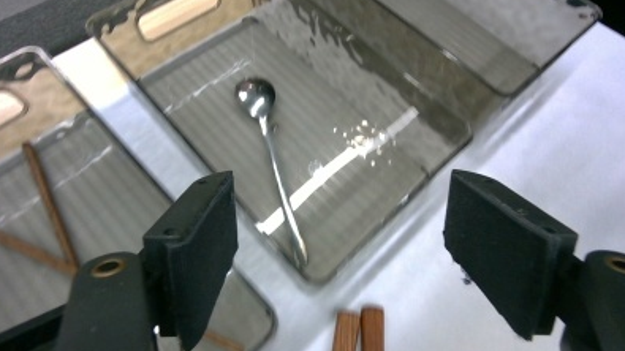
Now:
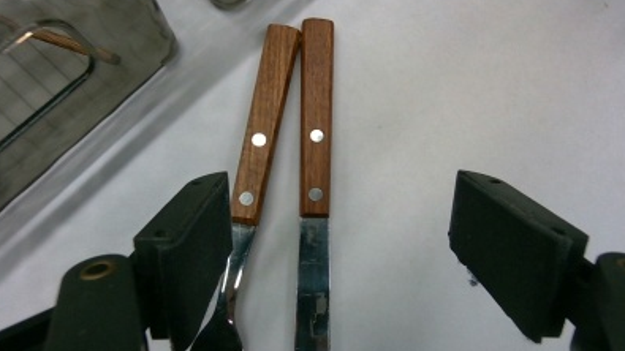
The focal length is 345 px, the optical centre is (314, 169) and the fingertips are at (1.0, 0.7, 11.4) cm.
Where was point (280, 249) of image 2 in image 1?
out of view
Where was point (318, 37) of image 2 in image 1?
[373, 325]
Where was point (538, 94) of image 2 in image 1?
out of view
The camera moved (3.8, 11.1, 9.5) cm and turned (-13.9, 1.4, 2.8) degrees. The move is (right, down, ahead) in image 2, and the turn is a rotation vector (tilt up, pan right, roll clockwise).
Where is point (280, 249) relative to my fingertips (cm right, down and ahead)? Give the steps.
Same point in image 1: out of view, so can't triangulate
Depth by eye ≈ 15.6 cm
Right of the camera = (x - centre x) * depth / focal length = (280 - 314) * 15.6 / 345 = -1.5 cm
Down from the camera = (y - centre y) * depth / focal length = (249 - 169) * 15.6 / 345 = 3.6 cm
Offset = (right, down, depth) - fingertips = (-1.5, 3.6, 15.6) - (1.0, 0.7, 11.4) = (-2.5, 2.9, 4.2) cm
If I closed now, would that point be between the fingertips? no
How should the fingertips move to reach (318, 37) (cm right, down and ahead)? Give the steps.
Same point in image 1: (373, 325)
Lens distortion: small
Corrected for the turn = (373, 325) rotated by (13.9, -1.4, -2.8) degrees = (365, 230)
Shift in y = 230 - 37 = 193 px
Pixels from centre = 230 - 169 = 61 px
Depth = (focal length * move down - pixels from centre * move ahead) / shift = (345 * 11.1 - 61 * 9.5) / 193 = (3829.5 - 579.5) / 193 = 3250 / 193 = 16.8 cm
Right of the camera = (x - centre x) * depth / focal length = (318 - 314) * 16.8 / 345 = 0.2 cm
Down from the camera = (y - centre y) * depth / focal length = (37 - 169) * 16.8 / 345 = -6.4 cm
Offset = (right, down, depth) - fingertips = (0.2, -6.4, 16.8) - (1.0, 0.7, 11.4) = (-0.8, -7.1, 5.4) cm
If I closed now, would that point be between the fingertips? no
